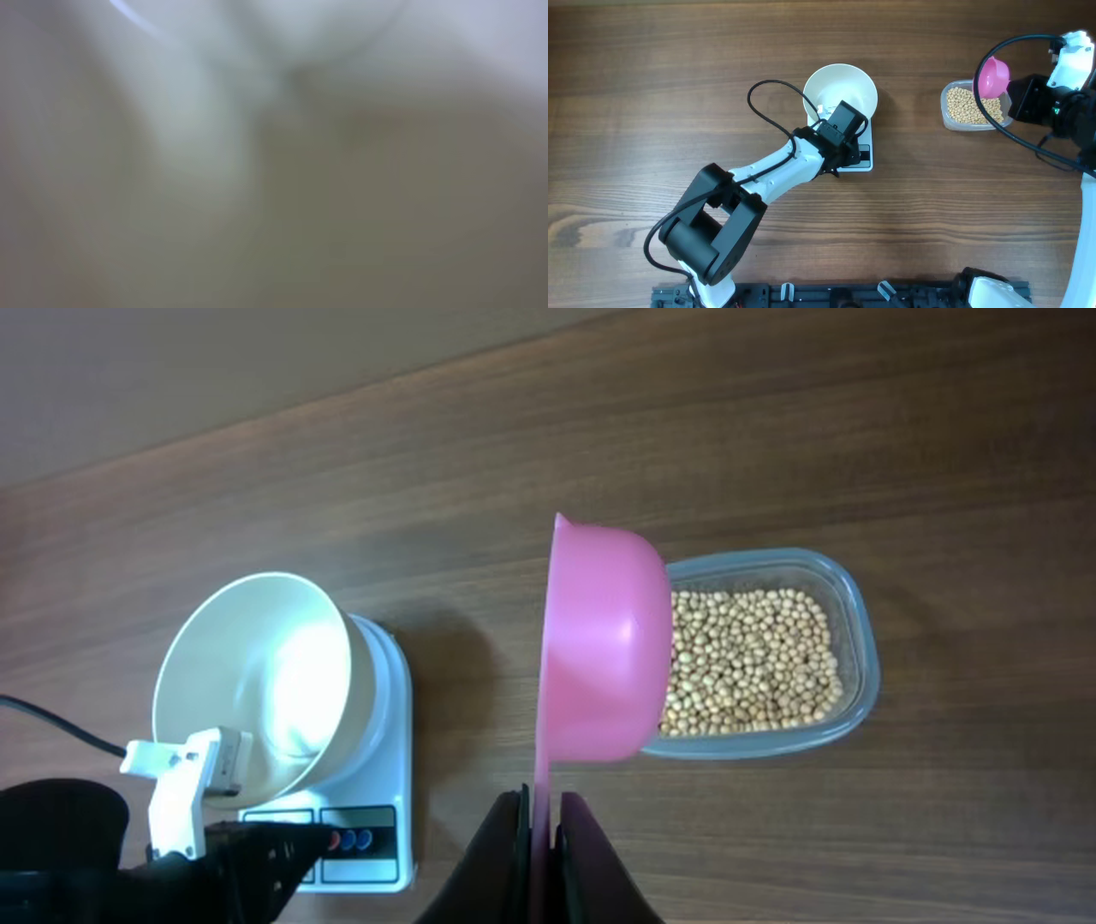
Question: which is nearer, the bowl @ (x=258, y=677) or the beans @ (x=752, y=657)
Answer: The beans.

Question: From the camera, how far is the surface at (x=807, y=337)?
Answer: Approx. 453 millimetres.

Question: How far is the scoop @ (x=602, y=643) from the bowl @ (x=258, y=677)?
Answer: Approx. 440 millimetres.

